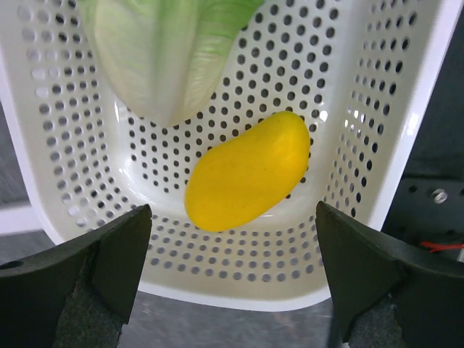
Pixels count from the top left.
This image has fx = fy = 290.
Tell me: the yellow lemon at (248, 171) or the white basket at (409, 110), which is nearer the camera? The white basket.
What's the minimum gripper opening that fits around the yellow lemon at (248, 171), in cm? 6.2 cm.
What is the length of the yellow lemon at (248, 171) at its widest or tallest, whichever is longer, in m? 0.111 m.
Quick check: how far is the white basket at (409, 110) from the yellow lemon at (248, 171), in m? 0.105 m.
